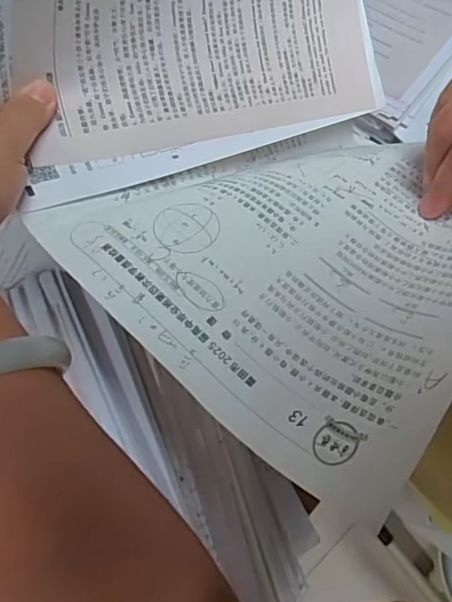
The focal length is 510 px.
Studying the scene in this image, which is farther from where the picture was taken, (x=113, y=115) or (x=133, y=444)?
(x=133, y=444)

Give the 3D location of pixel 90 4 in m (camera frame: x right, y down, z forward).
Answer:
(-0.075, -0.163, 0.267)

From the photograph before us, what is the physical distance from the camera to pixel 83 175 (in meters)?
0.292

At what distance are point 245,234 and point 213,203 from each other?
0.028 metres

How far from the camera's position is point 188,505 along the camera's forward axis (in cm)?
36.3

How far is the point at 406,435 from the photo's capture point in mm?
202

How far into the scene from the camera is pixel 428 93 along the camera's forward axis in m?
0.536

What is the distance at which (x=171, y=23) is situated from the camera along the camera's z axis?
0.303 meters

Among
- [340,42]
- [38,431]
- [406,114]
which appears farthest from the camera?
[406,114]

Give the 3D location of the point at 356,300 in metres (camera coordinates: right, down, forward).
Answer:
(0.069, -0.001, 0.263)

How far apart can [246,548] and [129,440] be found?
109 millimetres

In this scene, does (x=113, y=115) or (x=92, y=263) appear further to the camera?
(x=113, y=115)

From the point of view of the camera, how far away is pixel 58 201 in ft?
0.925

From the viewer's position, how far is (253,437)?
22.8 centimetres

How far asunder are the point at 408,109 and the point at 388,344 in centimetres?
40.4

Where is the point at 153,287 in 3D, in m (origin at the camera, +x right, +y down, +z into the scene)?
(-0.034, -0.008, 0.259)

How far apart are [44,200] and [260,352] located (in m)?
0.139

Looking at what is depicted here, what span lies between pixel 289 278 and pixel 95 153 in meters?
0.136

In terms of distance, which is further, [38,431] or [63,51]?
[63,51]

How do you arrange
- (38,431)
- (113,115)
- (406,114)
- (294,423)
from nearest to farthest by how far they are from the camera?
(38,431) → (294,423) → (113,115) → (406,114)

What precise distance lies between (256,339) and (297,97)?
0.202m

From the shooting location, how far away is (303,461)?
21.6 centimetres

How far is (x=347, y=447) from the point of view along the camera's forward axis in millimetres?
213
